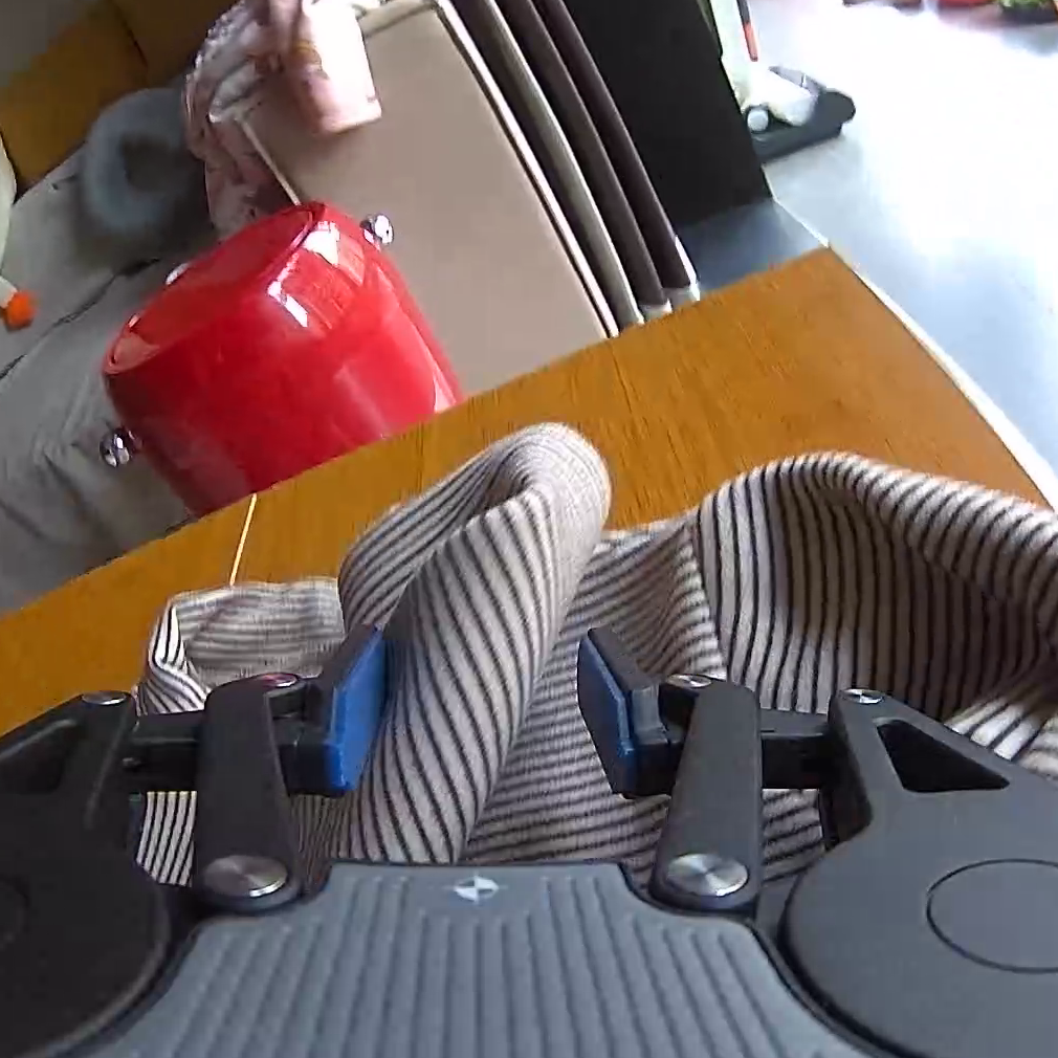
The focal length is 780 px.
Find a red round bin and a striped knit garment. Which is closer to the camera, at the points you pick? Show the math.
Red round bin: pixel (288, 350), depth ~ 54.1 cm
Striped knit garment: pixel (830, 572), depth ~ 13.8 cm
Comparison: 13.8 < 54.1
Answer: striped knit garment
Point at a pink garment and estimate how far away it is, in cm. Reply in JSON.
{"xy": [294, 32], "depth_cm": 65.5}
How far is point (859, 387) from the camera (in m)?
0.219
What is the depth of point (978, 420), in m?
0.186
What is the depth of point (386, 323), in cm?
58.9
